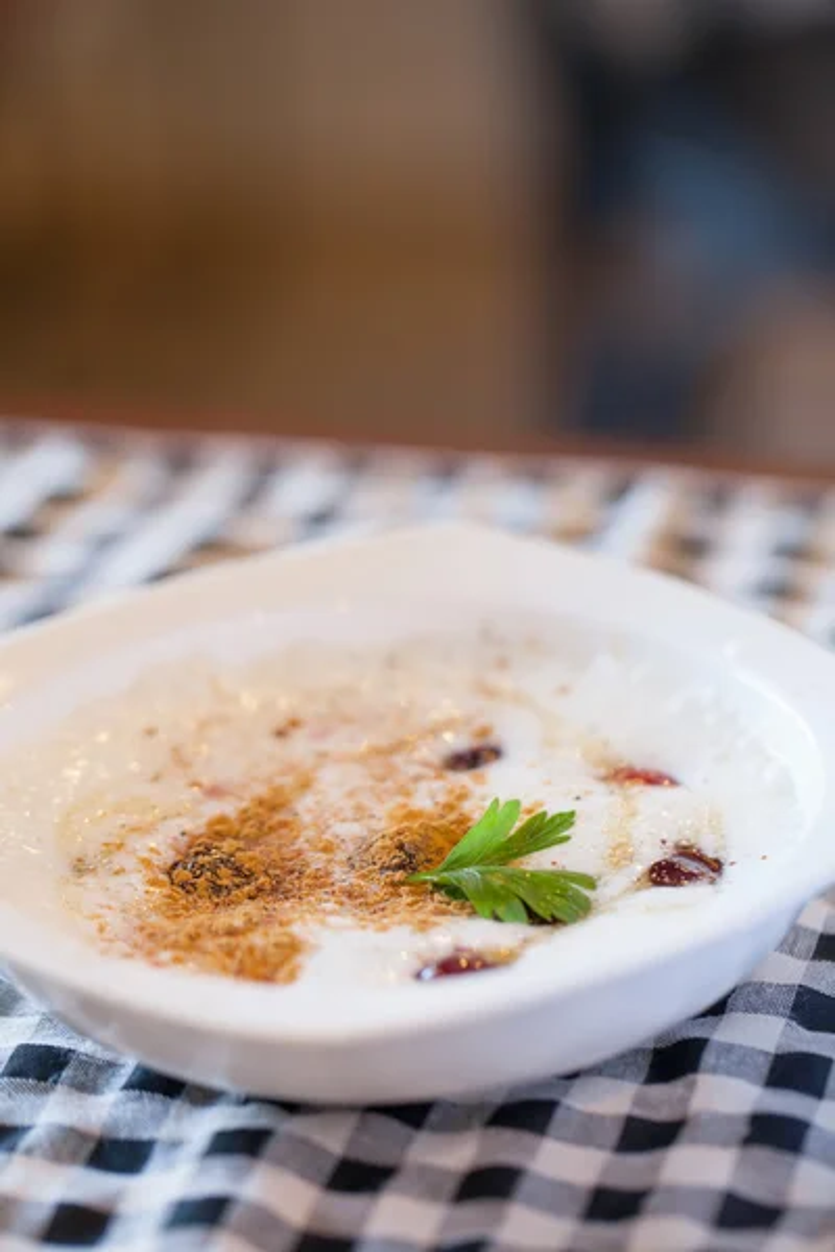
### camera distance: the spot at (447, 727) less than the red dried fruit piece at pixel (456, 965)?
No

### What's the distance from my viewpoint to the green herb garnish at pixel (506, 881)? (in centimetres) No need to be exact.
45

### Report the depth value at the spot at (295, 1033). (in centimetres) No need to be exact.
41

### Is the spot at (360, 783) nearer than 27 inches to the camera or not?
Yes

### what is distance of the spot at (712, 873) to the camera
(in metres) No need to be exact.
0.47

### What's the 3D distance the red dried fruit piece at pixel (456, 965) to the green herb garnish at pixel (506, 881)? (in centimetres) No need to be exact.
2

